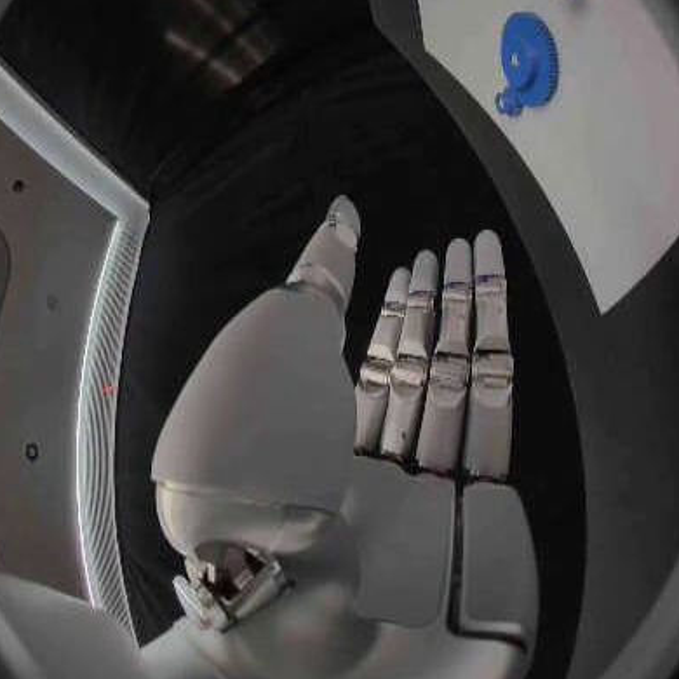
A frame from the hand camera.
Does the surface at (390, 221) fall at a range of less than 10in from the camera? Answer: No
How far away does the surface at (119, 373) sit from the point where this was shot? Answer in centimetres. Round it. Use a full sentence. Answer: The depth of the surface at (119, 373) is 104cm.
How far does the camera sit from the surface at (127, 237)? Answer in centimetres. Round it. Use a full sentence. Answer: The distance between the lens and the surface at (127, 237) is 115cm.
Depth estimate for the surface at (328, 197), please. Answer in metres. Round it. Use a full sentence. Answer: Measured from the camera, the surface at (328, 197) is 0.82m away.
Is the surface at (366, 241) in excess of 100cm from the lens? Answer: No
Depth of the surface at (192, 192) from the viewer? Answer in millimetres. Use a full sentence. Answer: The z-distance from the camera to the surface at (192, 192) is 1149mm.
